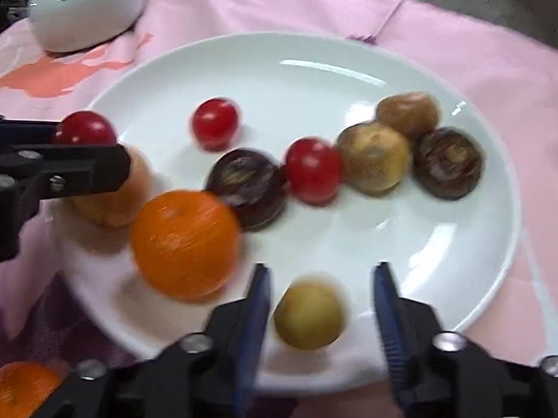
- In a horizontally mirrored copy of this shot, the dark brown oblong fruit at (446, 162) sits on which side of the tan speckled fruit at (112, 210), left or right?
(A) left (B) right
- A
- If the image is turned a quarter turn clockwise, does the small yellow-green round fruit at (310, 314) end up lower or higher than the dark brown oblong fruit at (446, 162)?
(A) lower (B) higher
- B
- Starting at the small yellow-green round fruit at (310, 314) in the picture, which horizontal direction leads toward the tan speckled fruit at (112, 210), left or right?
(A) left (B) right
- A
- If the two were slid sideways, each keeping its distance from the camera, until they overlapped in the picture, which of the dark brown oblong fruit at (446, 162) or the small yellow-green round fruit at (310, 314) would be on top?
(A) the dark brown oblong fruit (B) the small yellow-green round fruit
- B
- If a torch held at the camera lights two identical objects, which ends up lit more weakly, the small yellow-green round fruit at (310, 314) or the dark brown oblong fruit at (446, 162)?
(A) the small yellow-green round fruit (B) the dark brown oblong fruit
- B
